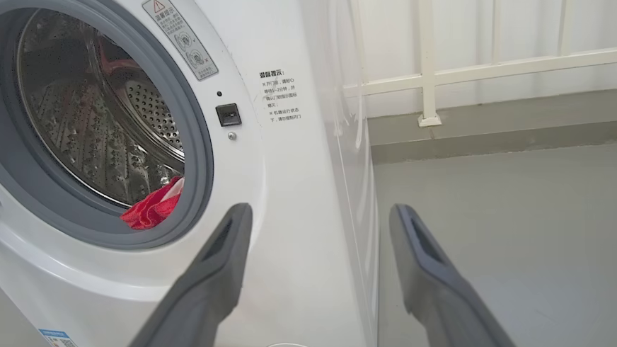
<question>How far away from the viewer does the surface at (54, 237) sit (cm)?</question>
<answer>The camera is 46.6 cm from the surface at (54, 237).</answer>
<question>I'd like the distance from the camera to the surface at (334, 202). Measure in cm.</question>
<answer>32.9 cm from the camera.</answer>
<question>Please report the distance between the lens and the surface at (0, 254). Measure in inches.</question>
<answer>Roughly 19.0 in from the viewpoint.</answer>
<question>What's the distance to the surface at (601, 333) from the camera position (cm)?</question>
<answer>I'd estimate 49.9 cm.</answer>
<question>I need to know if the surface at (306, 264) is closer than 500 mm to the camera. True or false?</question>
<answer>true</answer>
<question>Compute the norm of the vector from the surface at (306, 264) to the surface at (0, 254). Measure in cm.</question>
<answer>Straight line: 44.5 cm.</answer>
